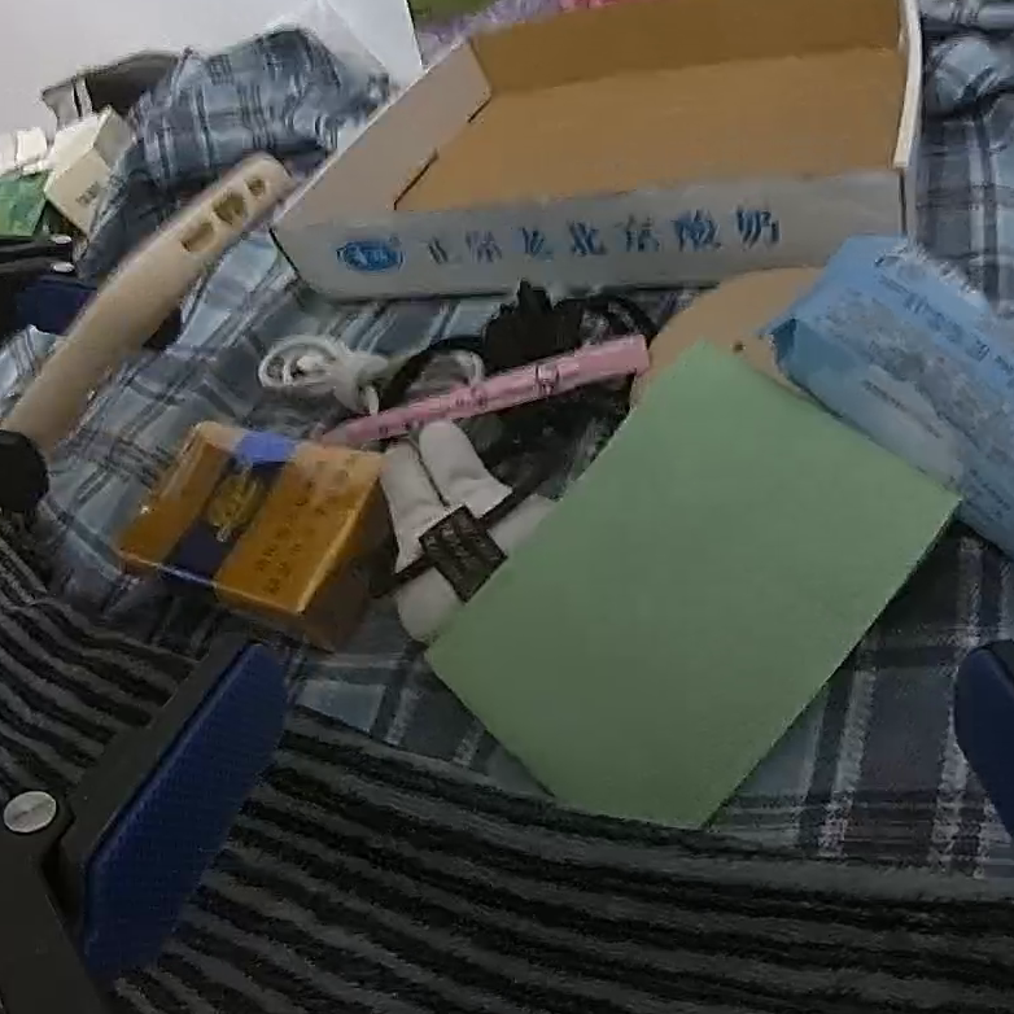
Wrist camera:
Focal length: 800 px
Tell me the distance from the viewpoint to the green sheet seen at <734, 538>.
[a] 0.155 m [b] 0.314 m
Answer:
[a] 0.155 m
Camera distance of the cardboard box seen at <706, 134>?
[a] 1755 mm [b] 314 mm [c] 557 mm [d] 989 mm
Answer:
[b] 314 mm
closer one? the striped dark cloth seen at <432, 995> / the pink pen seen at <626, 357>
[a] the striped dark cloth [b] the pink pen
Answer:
[a] the striped dark cloth
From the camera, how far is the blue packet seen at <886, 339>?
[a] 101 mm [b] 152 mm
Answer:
[b] 152 mm
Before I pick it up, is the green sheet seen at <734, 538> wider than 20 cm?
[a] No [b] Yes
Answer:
[a] No
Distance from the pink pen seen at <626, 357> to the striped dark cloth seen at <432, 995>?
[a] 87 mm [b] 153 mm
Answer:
[b] 153 mm
